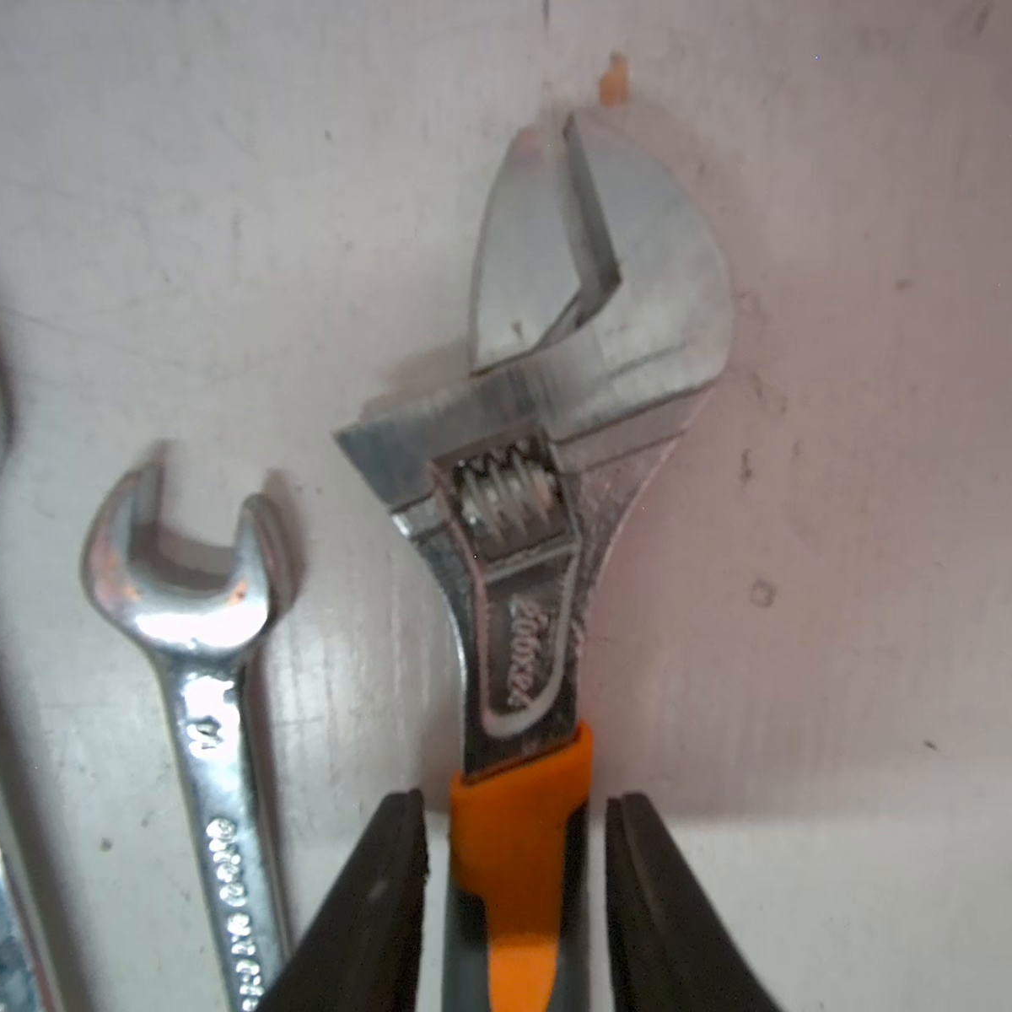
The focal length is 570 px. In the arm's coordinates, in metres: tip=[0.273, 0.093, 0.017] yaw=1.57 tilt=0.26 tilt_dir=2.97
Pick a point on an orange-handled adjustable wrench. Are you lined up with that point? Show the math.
Orange-handled adjustable wrench: pixel (567, 439)
Spot straight below the gripper: (532, 829)
Offset right in the picture ≈ 0.004 m
Offset up in the picture ≈ 0.061 m
Picture right, in the arm's axes = (cos(yaw), sin(yaw)) = (cos(1.57), sin(1.57)) = (0.001, 1.000)
Picture up, in the arm's axes = (-sin(yaw), cos(yaw)) = (-1.000, 0.001)
Move = offset right × picture right + offset up × picture up = 0.004 × (0.001, 1.000) + 0.061 × (-1.000, 0.001) = (-0.061, 0.004) m
Target = tip + move = (0.273, 0.093) + (-0.061, 0.004) = (0.212, 0.097) m
Length of the move = √((-0.061)² + 0.004²) = 0.061 m
Lined up (within 0.02 m)? 0.061 ≥ 0.02, so no
